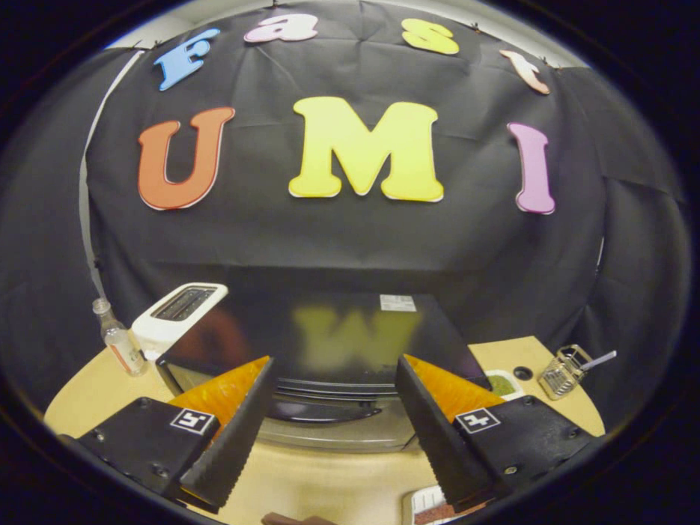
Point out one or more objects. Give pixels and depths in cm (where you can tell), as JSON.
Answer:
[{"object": "wooden table", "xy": [317, 481]}, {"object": "white slot toaster", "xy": [178, 317], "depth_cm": 29.9}, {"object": "wire holder", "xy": [564, 373]}, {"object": "toaster oven", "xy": [324, 346], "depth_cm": 22.6}, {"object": "small clear bottle", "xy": [120, 342]}, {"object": "white plate", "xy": [425, 502]}]

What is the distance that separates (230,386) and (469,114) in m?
0.739

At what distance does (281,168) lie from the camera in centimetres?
48.0

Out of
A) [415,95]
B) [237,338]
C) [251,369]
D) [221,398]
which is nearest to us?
[221,398]

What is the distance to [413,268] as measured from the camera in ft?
1.800

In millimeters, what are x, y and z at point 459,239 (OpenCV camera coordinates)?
(262, -64, 534)

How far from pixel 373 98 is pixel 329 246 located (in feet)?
1.428

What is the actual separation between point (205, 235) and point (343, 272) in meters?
0.348

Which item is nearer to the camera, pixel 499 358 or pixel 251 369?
pixel 251 369

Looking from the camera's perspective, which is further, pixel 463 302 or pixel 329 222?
pixel 463 302

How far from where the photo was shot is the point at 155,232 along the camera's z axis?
1.574ft

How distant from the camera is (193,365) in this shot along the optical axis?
167 mm

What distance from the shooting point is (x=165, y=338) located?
0.245 meters

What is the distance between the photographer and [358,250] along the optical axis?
1.756 feet

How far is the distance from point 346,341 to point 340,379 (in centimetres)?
5.9

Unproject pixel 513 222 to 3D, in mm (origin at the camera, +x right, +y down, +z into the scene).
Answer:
(430, -124, 518)

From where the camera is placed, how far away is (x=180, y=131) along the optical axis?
41.4 cm

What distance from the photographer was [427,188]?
0.506 meters
